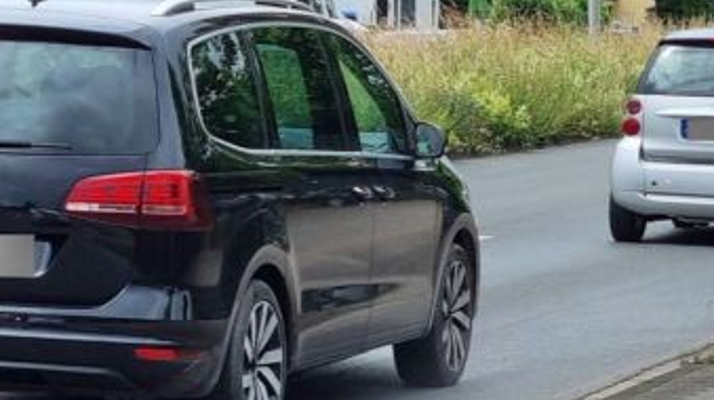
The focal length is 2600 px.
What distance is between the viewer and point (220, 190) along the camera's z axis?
903cm

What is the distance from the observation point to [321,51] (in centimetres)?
1040

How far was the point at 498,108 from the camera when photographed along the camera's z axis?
3232cm

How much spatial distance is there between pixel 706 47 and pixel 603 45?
20.2m

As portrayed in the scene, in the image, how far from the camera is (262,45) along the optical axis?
32.4 ft

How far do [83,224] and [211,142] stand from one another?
1.83 feet

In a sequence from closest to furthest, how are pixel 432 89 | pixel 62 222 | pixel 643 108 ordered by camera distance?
pixel 62 222, pixel 643 108, pixel 432 89

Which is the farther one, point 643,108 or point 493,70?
point 493,70

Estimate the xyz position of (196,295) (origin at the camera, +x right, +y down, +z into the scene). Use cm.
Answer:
(-55, 33, 890)

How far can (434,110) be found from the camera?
102 ft

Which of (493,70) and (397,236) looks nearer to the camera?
(397,236)

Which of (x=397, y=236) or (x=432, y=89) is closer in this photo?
(x=397, y=236)

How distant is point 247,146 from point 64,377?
3.60ft

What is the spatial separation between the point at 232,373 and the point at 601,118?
27220 mm

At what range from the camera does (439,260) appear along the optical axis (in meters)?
11.2

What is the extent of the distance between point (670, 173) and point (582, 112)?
16648mm

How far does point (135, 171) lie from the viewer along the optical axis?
29.1ft

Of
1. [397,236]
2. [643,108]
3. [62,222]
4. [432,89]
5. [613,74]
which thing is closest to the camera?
[62,222]

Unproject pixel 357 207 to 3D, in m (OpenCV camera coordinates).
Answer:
(0.00, 0.03, 10.21)

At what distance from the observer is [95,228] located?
886cm

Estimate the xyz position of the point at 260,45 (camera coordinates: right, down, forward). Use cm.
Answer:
(-37, -59, 986)

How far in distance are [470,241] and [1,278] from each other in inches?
125

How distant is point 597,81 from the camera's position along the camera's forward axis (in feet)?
120
